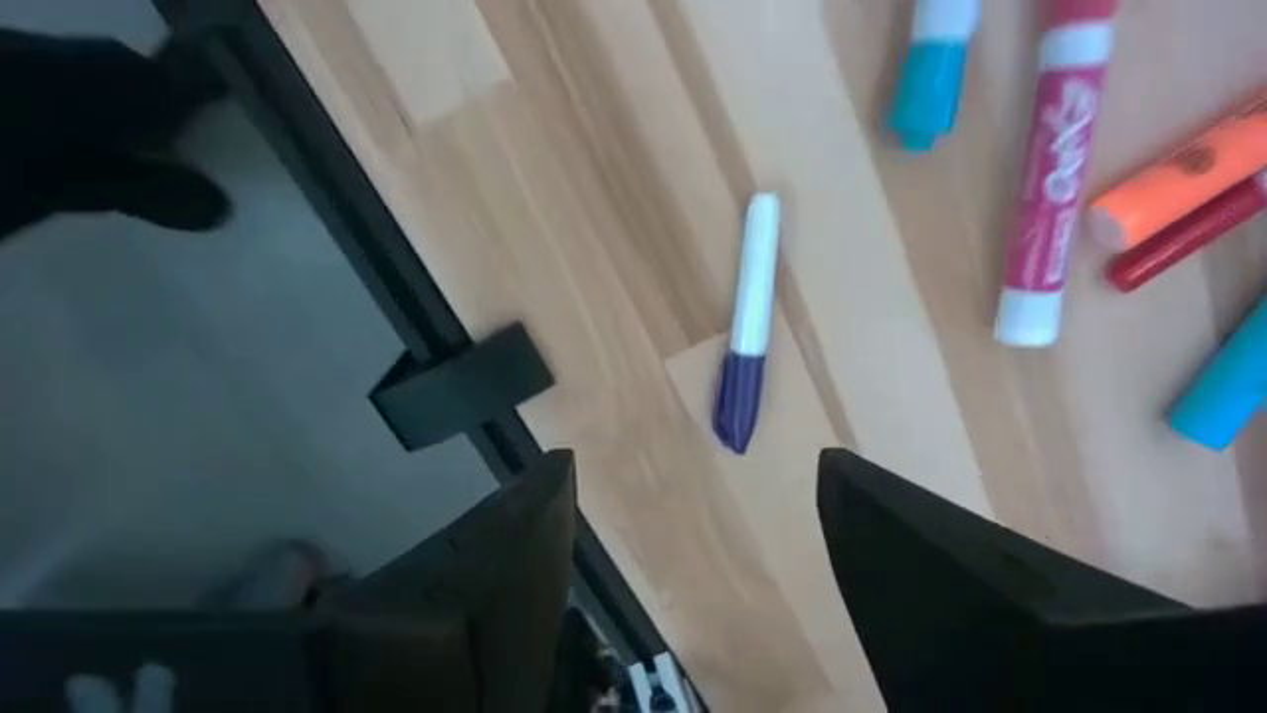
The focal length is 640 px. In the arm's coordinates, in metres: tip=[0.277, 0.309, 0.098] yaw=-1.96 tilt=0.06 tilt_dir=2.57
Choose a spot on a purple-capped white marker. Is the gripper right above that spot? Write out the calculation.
Purple-capped white marker: pixel (743, 325)
Spot straight below the gripper: (672, 279)
Gap right in the image: about 0.023 m
Gap up in the image: about -0.013 m
Image right, in the arm's axes = (cos(yaw), sin(yaw)) = (cos(-1.96), sin(-1.96)) = (-0.379, -0.925)
Image up, in the arm's axes = (-sin(yaw), cos(yaw)) = (0.925, -0.379)
Move = gap right * image right + gap up * image up = 0.023 * (-0.379, -0.925) + (-0.013) * (0.925, -0.379) = (-0.021, -0.016) m
New position = tip + move = (0.277, 0.309) + (-0.021, -0.016) = (0.256, 0.293) m
Length of the move = sqrt((-0.021)^2 + (-0.016)^2) = 0.026 m
Lined up (within 0.02 m)? 0.026 >= 0.02, so no
